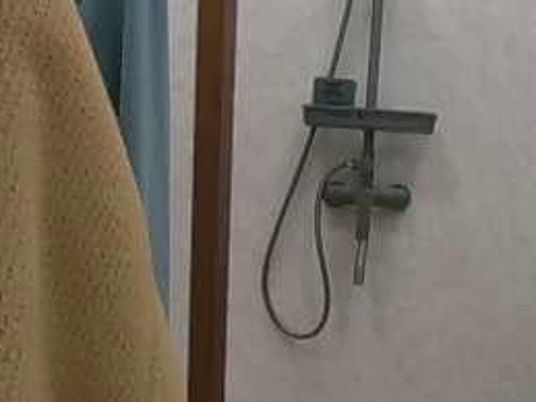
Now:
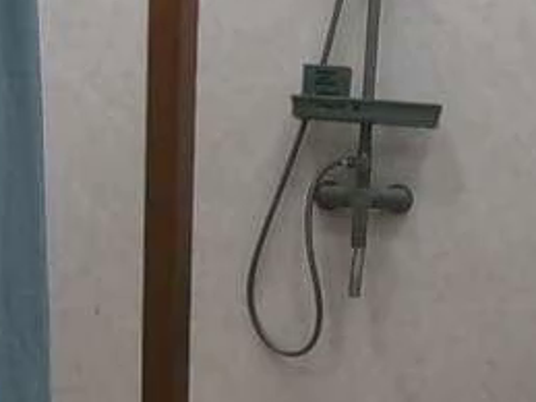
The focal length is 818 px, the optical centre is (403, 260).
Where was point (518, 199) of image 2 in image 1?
[505, 198]
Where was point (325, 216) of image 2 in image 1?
[333, 213]
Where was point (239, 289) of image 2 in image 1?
[255, 278]
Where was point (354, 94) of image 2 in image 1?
[359, 104]
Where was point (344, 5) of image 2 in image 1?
[349, 24]
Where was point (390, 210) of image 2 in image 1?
[390, 207]
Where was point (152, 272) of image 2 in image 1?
[198, 256]
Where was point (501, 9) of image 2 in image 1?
[490, 28]
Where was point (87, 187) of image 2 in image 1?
hidden
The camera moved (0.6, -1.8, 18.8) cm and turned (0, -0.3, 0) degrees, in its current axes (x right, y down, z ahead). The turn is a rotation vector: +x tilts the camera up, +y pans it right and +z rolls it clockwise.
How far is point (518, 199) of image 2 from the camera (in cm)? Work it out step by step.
Same point in image 1: (505, 198)
Lens distortion: small
With the camera's turn undone = (505, 198) rotated by (0, 0.3, 0) degrees = (509, 198)
Shift in x = 509 − 518 = -9 px, too small to triangulate
Depth ≈ 163.2 cm
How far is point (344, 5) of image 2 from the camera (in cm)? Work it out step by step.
Same point in image 1: (349, 24)
Lens distortion: small
With the camera's turn undone = (349, 24) rotated by (0, 0.3, 0) degrees = (353, 24)
Shift in y = 24 − 5 = 19 px
Pixels from centre = 24 − 260 = -236 px
Depth = (focal length × move down − pixels from centre × move ahead) ÷ shift = (818 × (-1.8) − (-236) × 18.8) ÷ 19 = (-1472.4 − (-4436.8)) ÷ 19 = 2964.4 ÷ 19 = 156.0 cm
